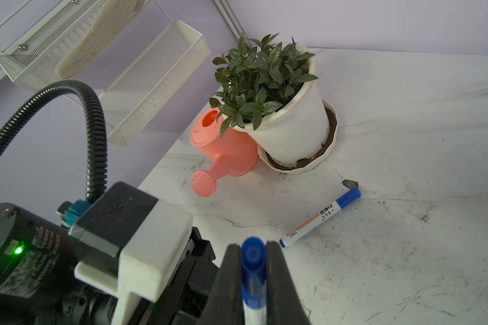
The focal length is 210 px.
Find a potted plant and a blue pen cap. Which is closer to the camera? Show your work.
Potted plant: at (270, 105), depth ~ 25.8 cm
Blue pen cap: at (253, 247), depth ~ 8.9 cm
Compare the depths: 8.9 < 25.8
Answer: blue pen cap
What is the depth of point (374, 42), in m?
0.433
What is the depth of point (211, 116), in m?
0.425
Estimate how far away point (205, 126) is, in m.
0.418
